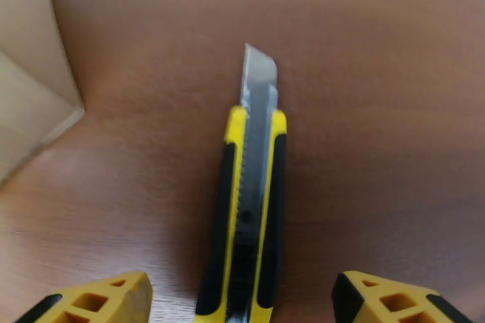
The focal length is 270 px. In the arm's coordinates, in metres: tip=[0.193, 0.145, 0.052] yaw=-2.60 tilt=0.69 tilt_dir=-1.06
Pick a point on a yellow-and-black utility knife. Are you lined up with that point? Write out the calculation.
Yellow-and-black utility knife: pixel (239, 282)
Spot straight below the gripper: (252, 267)
Offset right in the picture ~ -0.005 m
Offset up in the picture ~ -0.007 m
Picture right, in the arm's axes = (cos(yaw), sin(yaw)) = (cos(-2.60), sin(-2.60)) = (-0.857, -0.516)
Picture up, in the arm's axes = (-sin(yaw), cos(yaw)) = (0.516, -0.857)
Move = offset right * picture right + offset up * picture up = -0.005 * (-0.857, -0.516) + (-0.007) * (0.516, -0.857) = (0.001, 0.009) m
Target = tip + move = (0.193, 0.145) + (0.001, 0.009) = (0.194, 0.154) m
Length of the move = sqrt(0.001**2 + 0.009**2) = 0.009 m
Lined up (within 0.02 m)? 0.009 < 0.02, so yes
